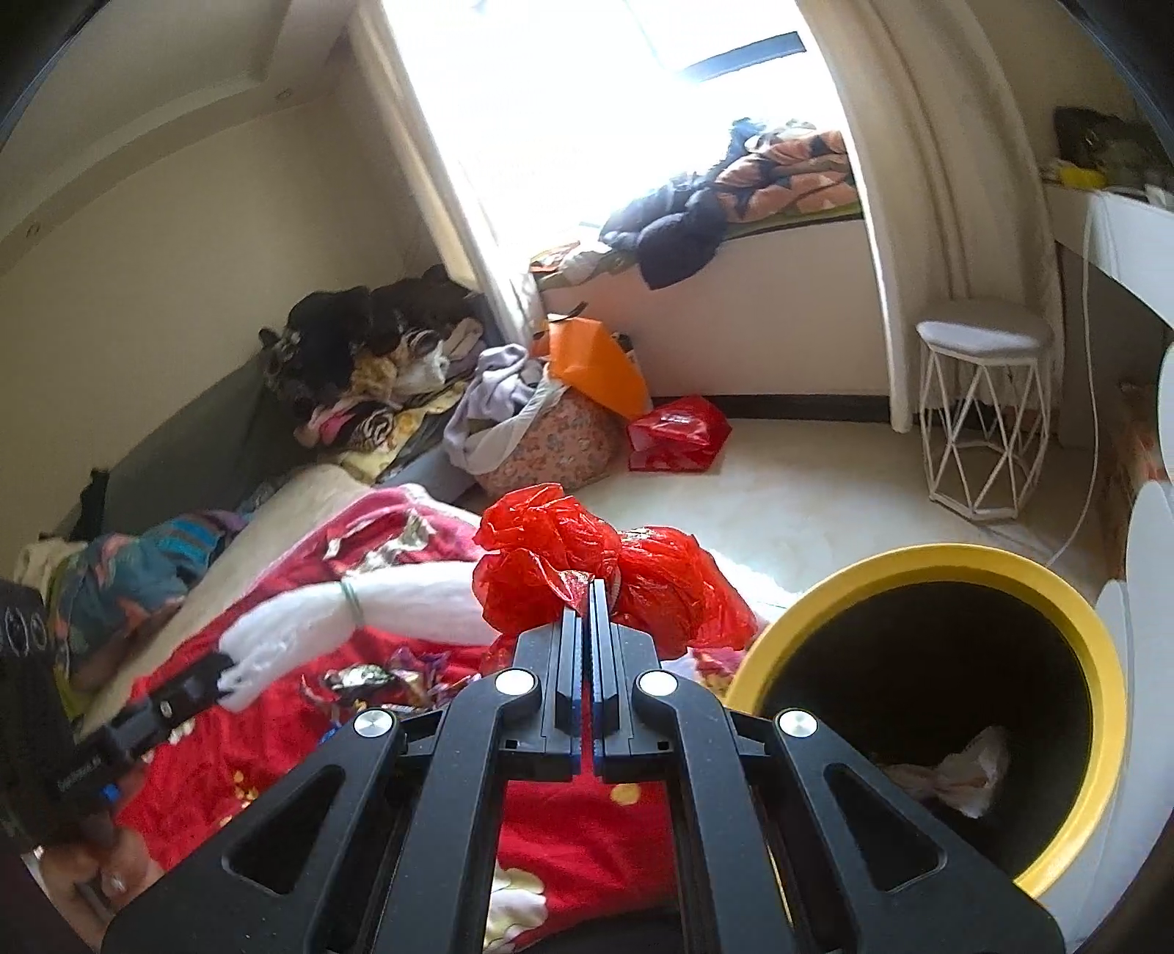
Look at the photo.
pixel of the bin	x=918, y=560
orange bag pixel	x=595, y=368
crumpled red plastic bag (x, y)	x=580, y=566
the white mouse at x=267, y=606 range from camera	Not in the image.
